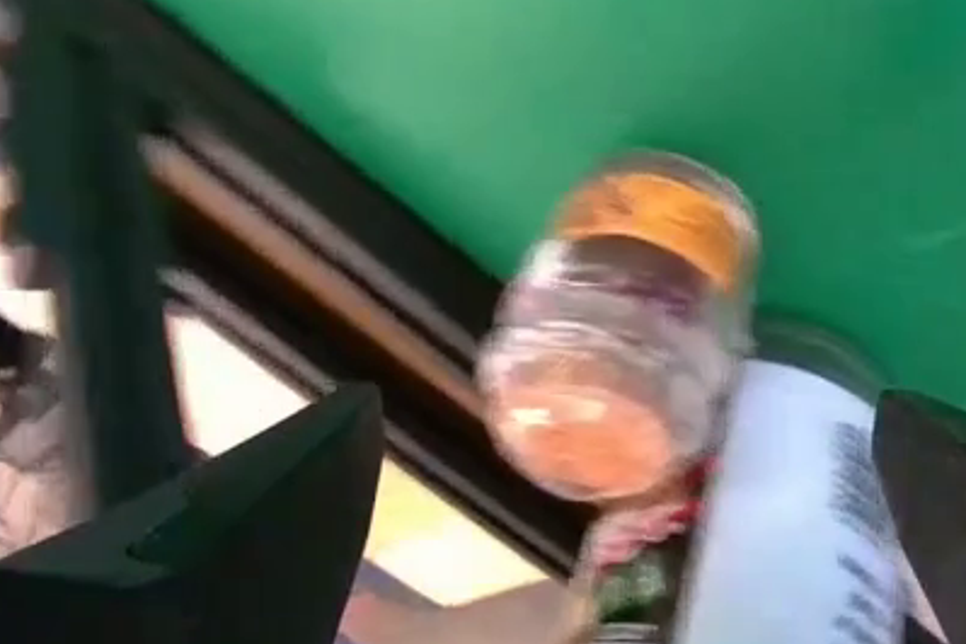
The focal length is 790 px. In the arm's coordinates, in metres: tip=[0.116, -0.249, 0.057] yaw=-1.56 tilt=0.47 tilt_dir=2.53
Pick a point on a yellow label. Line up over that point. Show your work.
Yellow label: pixel (645, 207)
Going straight down, the gripper lands at: (635, 334)
Offset right in the picture ≈ -0.004 m
Offset up in the picture ≈ 0.004 m
Picture right, in the arm's axes = (cos(yaw), sin(yaw)) = (cos(-1.56), sin(-1.56)) = (0.011, -1.000)
Picture up, in the arm's axes = (-sin(yaw), cos(yaw)) = (1.000, 0.011)
Move = offset right * picture right + offset up * picture up = -0.004 * (0.011, -1.000) + 0.004 * (1.000, 0.011) = (0.004, 0.004) m
Target = tip + move = (0.116, -0.249) + (0.004, 0.004) = (0.120, -0.245) m
Distance to move = sqrt(0.004^2 + 0.004^2) = 0.006 m
Already lined up (within 0.02 m)? 0.006 < 0.02, so yes
